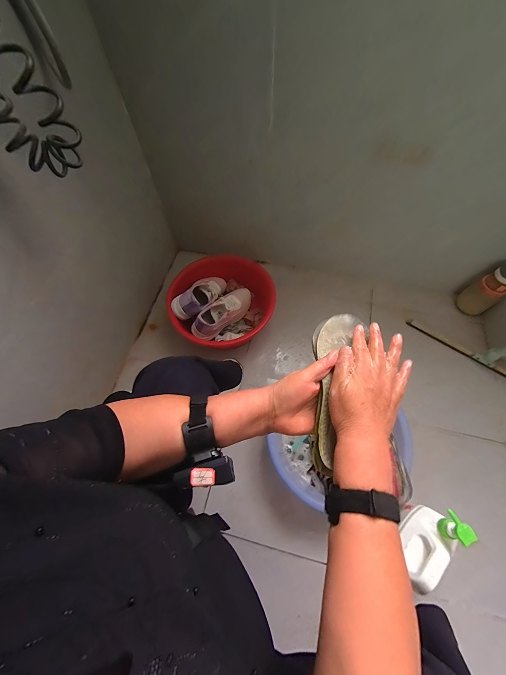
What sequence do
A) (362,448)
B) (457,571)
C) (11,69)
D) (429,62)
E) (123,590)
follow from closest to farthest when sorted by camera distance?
(123,590) → (362,448) → (11,69) → (429,62) → (457,571)

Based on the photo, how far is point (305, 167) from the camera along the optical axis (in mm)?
740

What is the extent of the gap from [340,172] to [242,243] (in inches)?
16.07

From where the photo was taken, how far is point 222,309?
2.781ft

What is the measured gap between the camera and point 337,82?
549mm

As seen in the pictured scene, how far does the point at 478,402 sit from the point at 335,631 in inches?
34.51

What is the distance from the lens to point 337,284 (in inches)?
40.17

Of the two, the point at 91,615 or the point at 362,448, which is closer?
the point at 91,615

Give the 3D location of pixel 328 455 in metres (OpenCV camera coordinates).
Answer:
(0.092, 0.145, 0.330)

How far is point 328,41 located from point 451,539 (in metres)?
0.943

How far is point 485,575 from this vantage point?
63.5 centimetres

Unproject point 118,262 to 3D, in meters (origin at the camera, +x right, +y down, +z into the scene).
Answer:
(-0.403, -0.224, 0.804)

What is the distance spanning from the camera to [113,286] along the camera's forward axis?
79.6cm

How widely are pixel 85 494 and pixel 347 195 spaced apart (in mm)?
893

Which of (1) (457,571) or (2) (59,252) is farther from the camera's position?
(1) (457,571)

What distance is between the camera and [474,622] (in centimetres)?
60.9

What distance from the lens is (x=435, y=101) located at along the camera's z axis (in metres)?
0.562

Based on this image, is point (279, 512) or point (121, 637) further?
point (279, 512)

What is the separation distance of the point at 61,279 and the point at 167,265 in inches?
19.06

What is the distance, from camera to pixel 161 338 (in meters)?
0.982

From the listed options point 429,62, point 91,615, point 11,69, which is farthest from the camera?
point 429,62

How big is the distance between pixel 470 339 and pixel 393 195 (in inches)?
21.55

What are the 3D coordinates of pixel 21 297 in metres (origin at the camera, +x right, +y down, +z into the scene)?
(-0.462, -0.080, 0.534)
